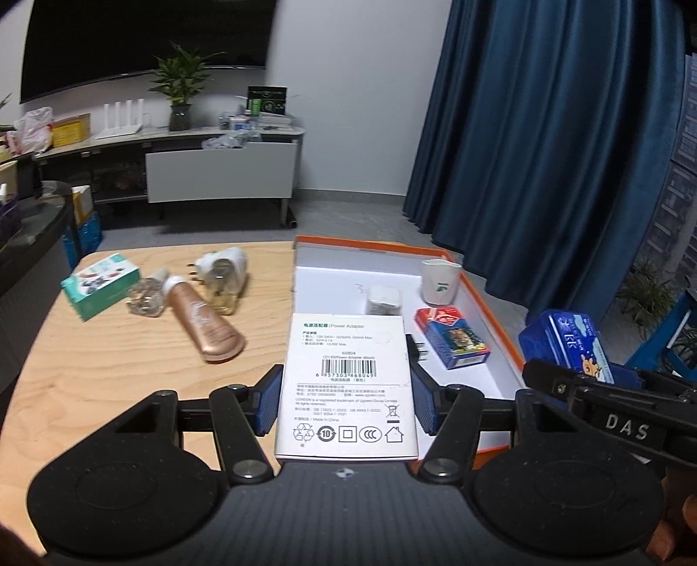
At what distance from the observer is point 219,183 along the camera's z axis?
1127 millimetres

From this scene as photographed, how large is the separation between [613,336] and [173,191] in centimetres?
205.2

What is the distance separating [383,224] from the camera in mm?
1659

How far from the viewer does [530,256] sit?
112.2 cm

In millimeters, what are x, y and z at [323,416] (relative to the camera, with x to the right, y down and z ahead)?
(-10, 47, 124)

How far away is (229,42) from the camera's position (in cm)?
105.8

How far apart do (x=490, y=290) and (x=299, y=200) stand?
43.33 inches

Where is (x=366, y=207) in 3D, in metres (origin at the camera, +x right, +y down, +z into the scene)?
(0.103, -0.533, 1.831)

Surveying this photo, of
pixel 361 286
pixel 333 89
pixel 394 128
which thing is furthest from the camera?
pixel 394 128

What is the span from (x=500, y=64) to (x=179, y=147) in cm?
138.2

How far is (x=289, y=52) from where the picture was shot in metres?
1.221

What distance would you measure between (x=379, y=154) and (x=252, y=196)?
0.842m

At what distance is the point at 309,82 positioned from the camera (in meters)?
1.349

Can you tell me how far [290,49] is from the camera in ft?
3.983

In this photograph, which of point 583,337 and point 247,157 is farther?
point 247,157

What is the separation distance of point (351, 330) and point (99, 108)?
174.4 centimetres

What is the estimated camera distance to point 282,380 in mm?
135

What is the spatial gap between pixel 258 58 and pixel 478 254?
53.63 inches

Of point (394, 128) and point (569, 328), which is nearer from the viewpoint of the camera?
point (569, 328)

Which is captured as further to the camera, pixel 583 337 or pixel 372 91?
pixel 372 91

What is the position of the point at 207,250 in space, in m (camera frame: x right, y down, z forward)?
(-0.216, -0.074, 0.461)

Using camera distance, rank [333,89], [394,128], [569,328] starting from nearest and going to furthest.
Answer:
[569,328] < [333,89] < [394,128]

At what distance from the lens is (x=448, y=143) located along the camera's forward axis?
1.388 meters
